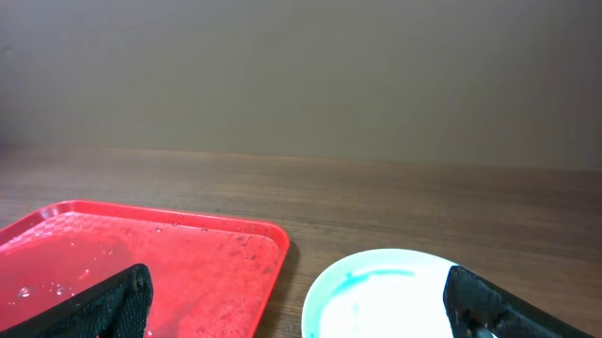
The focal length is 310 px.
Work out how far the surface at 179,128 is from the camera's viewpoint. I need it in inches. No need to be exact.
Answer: 27 inches
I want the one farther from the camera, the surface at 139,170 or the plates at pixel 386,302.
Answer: the surface at 139,170
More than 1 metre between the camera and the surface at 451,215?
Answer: no
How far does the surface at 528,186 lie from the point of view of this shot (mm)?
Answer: 489 millimetres
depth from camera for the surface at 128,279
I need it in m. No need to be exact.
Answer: 0.08 metres
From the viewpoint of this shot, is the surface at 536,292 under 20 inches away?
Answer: yes
